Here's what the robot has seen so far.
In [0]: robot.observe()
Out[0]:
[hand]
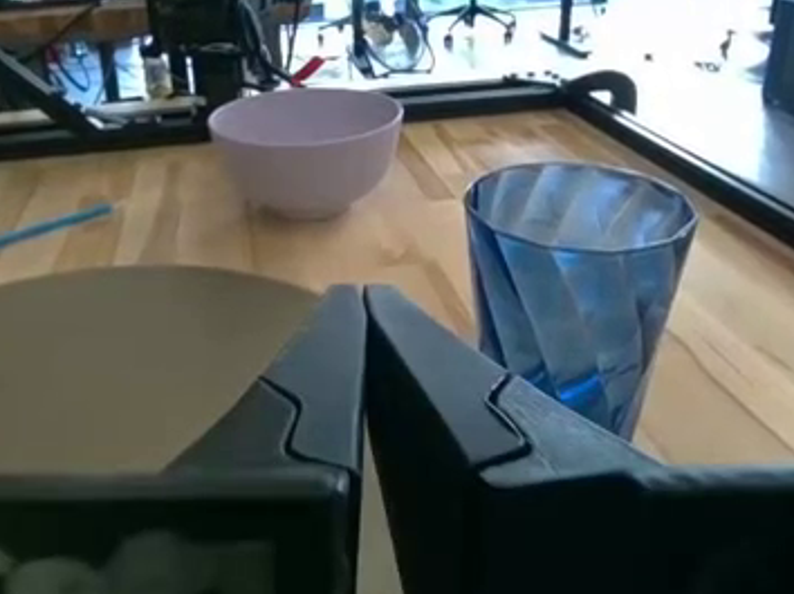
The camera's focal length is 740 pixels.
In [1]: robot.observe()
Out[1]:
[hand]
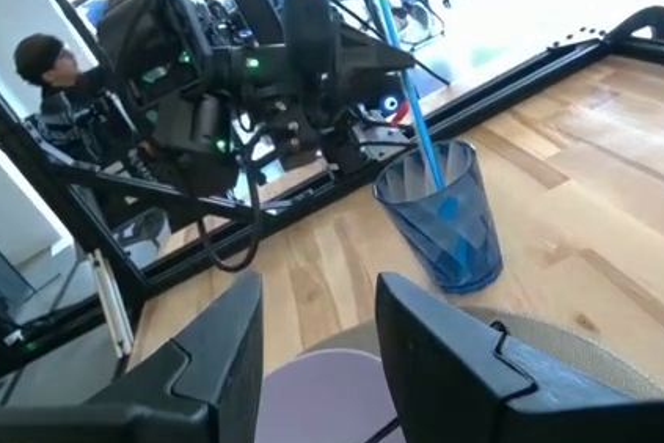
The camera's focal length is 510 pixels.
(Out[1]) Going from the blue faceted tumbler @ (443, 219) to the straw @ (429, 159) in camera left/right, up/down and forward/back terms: 0.6cm to the left, 4.9cm up and 1.9cm forward.
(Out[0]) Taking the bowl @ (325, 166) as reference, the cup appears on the right side in the photo.
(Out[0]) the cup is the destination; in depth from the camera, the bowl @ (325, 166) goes closer
